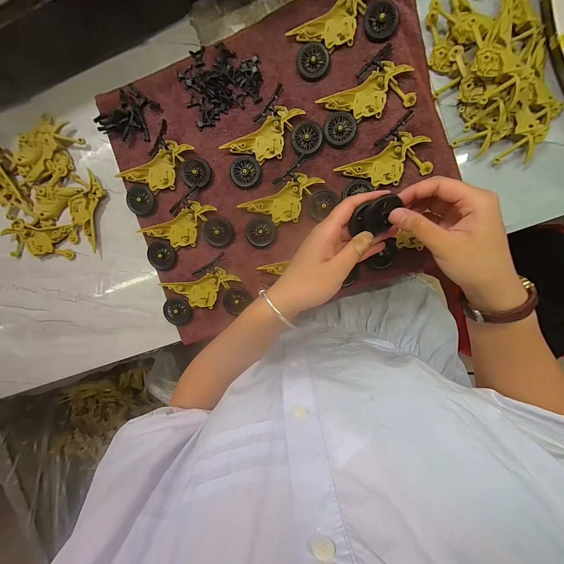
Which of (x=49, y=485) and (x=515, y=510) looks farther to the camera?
(x=49, y=485)

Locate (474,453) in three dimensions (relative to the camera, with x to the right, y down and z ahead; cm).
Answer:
(11.6, 10.4, 15.6)

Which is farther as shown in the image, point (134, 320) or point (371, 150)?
point (134, 320)

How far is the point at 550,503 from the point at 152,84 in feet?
1.685

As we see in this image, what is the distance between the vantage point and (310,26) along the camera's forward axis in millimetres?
293

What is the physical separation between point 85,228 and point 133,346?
17.3cm

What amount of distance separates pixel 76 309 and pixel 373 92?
1.583 ft

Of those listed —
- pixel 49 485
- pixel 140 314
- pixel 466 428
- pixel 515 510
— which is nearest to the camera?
pixel 515 510

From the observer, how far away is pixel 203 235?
33.4cm

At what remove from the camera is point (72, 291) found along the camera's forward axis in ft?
1.210

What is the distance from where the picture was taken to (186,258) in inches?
13.49

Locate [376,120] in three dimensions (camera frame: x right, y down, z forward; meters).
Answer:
(0.111, -0.189, 0.303)

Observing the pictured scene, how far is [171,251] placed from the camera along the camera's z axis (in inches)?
13.36

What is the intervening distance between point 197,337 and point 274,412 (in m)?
0.181

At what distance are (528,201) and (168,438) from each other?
457mm

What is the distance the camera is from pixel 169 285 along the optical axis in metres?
0.338

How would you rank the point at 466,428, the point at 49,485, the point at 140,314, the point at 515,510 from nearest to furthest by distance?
the point at 515,510 < the point at 466,428 < the point at 140,314 < the point at 49,485

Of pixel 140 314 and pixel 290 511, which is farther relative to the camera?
pixel 140 314

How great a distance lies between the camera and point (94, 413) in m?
0.624

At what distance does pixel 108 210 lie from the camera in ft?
1.158

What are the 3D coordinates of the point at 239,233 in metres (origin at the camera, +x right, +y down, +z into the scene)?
(-0.055, -0.063, 0.334)

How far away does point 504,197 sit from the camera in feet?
1.006

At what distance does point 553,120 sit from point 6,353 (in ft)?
2.601
